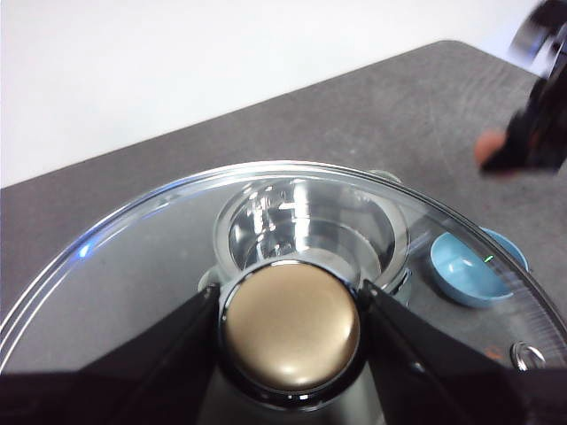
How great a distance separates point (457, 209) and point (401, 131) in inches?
9.35

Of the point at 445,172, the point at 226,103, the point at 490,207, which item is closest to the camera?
the point at 490,207

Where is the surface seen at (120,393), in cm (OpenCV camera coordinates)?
(-2.8, 3.0, 6.6)

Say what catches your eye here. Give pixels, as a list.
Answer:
- lid (133,258)

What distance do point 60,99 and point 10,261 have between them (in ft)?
0.993

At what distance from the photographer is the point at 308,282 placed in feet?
0.367

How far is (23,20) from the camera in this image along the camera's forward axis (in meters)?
0.643

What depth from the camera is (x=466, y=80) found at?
0.968 metres

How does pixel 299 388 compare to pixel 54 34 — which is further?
pixel 54 34

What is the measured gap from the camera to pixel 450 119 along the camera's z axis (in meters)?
0.859

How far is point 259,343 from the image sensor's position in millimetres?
101

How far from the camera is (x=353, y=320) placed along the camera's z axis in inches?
4.20

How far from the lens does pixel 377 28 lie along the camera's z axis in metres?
1.006

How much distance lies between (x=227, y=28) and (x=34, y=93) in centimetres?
37.8

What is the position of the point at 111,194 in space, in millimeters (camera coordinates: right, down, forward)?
(-337, -35, 762)

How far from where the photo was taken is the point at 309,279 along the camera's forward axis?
0.369 feet

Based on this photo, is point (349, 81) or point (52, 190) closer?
point (52, 190)

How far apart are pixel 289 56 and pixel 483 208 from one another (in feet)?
1.792
